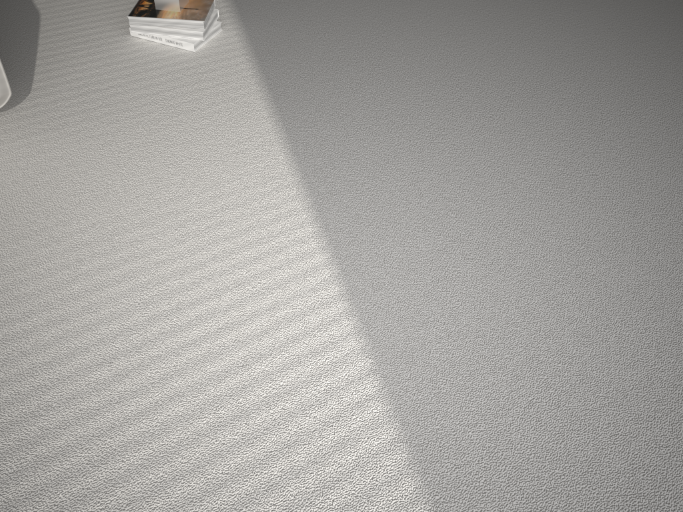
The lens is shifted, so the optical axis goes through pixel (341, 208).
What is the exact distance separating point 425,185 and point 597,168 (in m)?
0.51

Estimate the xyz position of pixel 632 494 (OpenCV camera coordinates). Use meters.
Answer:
(0.50, 0.49, 1.01)

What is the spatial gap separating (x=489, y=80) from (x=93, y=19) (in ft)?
4.80

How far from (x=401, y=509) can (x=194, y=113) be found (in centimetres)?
125

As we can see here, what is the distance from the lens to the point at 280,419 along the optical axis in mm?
1081

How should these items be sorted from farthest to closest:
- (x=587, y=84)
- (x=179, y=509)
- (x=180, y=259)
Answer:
1. (x=587, y=84)
2. (x=180, y=259)
3. (x=179, y=509)

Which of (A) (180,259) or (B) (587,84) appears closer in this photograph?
(A) (180,259)

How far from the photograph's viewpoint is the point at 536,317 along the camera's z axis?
4.20 ft

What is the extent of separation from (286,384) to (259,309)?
19 cm

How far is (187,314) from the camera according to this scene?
124cm

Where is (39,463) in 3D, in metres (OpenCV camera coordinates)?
(-0.51, 0.43, 1.00)

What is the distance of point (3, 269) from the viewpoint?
131 centimetres

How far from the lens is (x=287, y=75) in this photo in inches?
77.6

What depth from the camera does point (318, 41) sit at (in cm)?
215

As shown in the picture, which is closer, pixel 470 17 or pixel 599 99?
pixel 599 99

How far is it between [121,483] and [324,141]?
103cm

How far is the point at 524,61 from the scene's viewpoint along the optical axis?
6.96 feet

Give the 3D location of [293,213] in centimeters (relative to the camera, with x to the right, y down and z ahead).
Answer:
(-12, 1, 148)

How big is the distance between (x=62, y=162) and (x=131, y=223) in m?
0.33

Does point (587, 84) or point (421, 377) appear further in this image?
point (587, 84)

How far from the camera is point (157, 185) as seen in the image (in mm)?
1534

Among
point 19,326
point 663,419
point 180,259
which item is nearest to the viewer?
point 663,419

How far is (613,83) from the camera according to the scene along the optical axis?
2.03 meters
